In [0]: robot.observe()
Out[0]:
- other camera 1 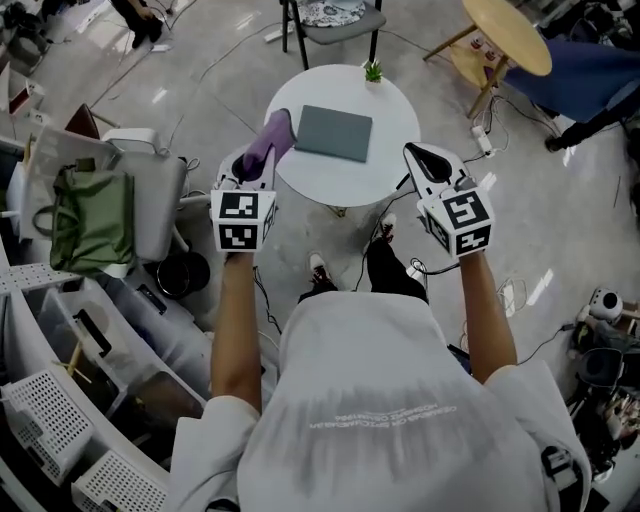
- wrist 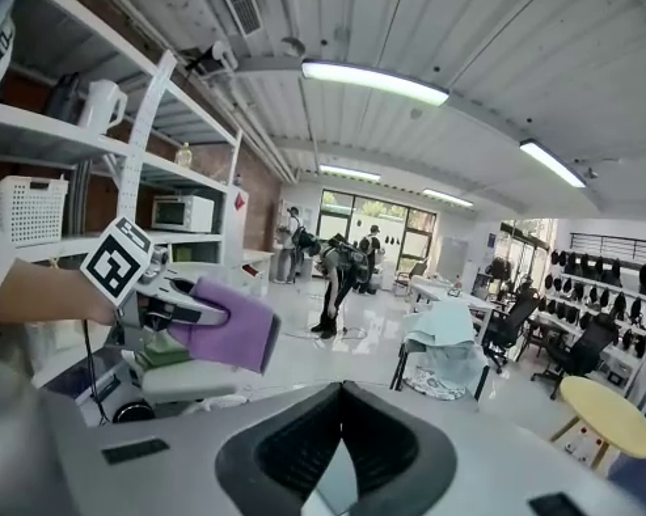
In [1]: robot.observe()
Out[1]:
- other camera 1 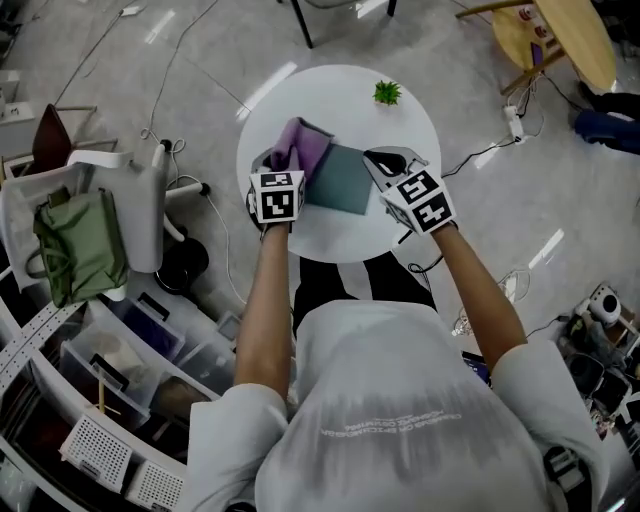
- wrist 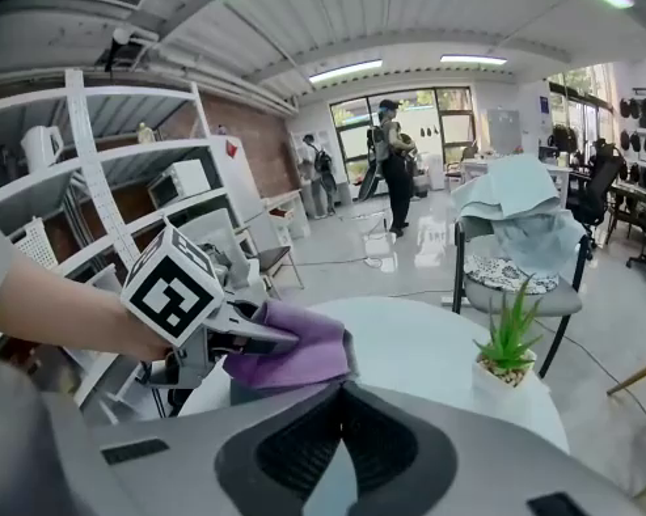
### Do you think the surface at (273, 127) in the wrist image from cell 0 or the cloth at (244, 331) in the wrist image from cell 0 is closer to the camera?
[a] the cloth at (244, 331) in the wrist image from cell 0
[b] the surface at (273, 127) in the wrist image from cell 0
[a] the cloth at (244, 331) in the wrist image from cell 0

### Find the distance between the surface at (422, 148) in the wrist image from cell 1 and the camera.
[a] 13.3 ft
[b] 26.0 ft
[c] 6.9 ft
[a] 13.3 ft

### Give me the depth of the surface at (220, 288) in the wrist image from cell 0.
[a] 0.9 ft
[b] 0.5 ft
[a] 0.9 ft

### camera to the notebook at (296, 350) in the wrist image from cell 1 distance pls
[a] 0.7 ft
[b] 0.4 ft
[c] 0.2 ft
[a] 0.7 ft

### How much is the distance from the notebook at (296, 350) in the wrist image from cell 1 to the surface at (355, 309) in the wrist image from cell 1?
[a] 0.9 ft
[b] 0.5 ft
[b] 0.5 ft

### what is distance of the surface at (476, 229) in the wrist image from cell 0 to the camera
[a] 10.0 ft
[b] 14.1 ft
[b] 14.1 ft

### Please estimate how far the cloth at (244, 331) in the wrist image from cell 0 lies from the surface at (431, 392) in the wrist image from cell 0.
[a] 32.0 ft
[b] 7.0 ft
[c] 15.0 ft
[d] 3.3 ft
[d] 3.3 ft

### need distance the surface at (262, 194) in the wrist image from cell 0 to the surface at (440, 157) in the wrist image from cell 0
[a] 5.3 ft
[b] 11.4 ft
[b] 11.4 ft

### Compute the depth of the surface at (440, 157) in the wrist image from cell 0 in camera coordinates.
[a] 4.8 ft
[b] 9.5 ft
[b] 9.5 ft

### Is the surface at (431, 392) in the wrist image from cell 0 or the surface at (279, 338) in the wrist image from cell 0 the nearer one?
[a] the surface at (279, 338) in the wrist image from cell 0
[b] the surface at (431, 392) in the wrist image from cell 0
[b] the surface at (431, 392) in the wrist image from cell 0

